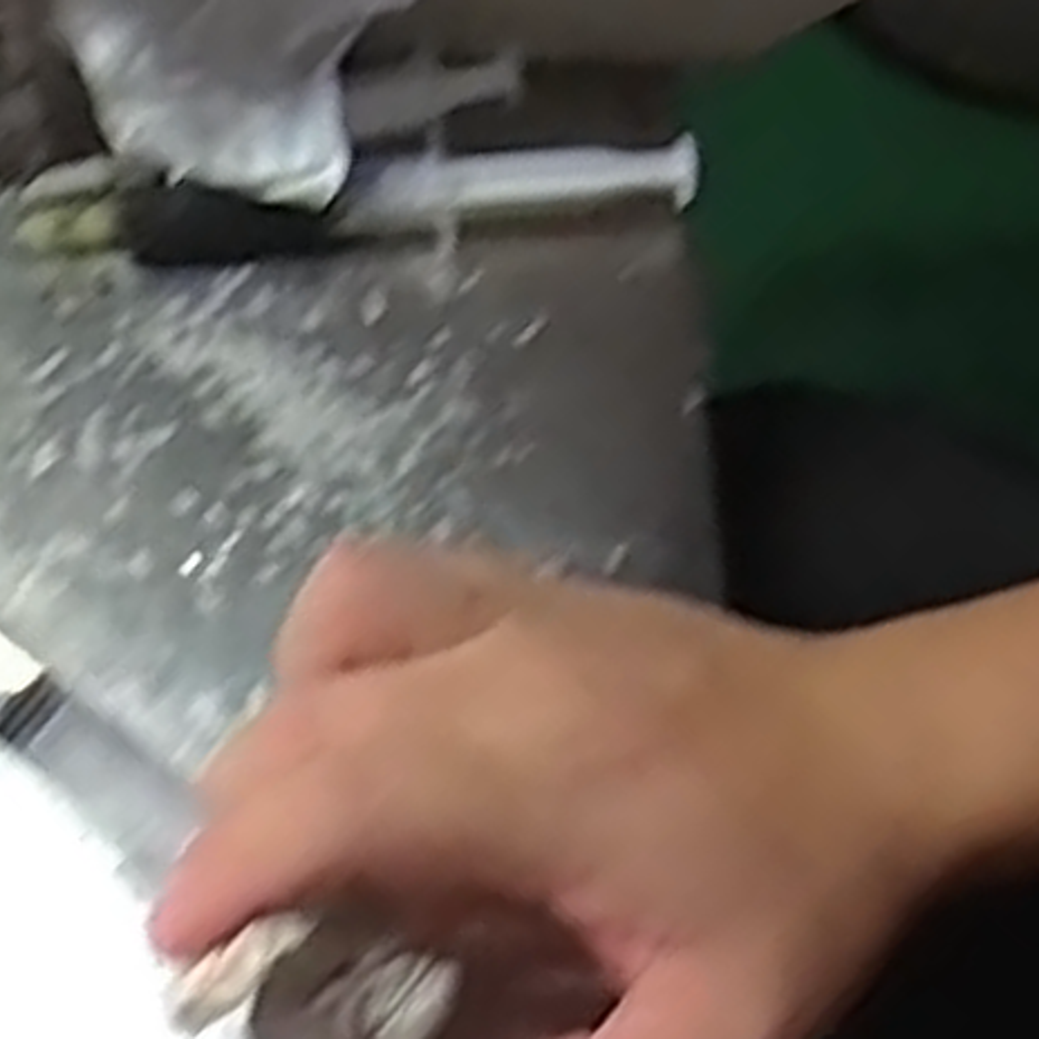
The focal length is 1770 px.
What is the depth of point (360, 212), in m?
0.401
